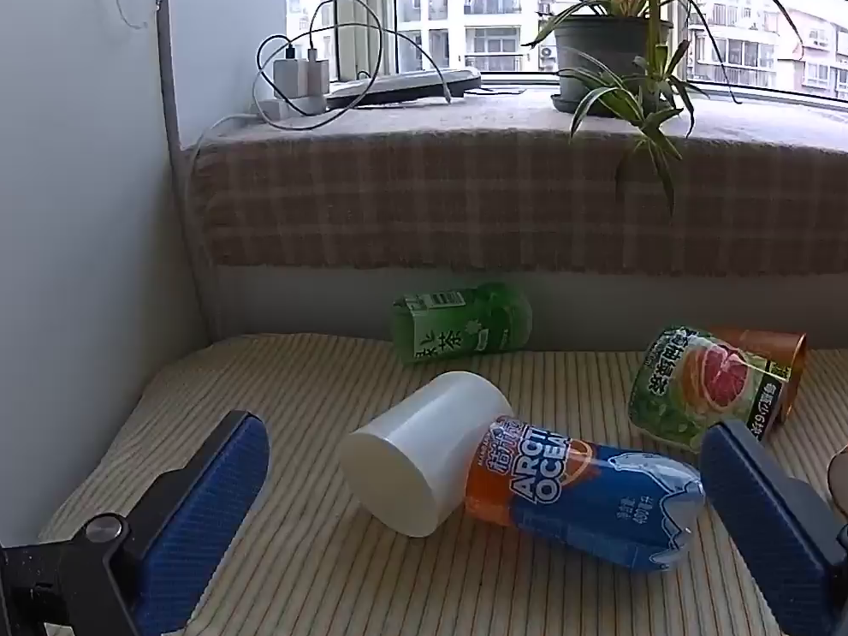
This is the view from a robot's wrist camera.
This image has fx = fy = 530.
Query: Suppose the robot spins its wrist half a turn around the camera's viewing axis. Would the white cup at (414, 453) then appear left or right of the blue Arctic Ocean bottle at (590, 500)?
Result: right
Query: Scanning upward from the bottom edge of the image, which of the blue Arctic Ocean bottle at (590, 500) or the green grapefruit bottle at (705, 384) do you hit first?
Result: the blue Arctic Ocean bottle
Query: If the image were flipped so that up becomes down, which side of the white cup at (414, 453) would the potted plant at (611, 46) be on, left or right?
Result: right
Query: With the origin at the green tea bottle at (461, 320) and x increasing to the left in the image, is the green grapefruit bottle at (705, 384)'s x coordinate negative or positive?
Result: negative
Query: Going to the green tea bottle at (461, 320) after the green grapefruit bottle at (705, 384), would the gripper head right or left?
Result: left
